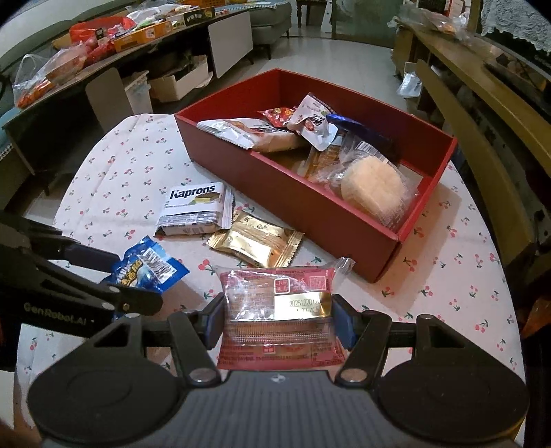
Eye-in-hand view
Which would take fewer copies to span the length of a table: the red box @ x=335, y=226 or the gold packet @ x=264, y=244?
The red box.
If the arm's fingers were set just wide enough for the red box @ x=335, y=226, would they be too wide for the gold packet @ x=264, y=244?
Yes.
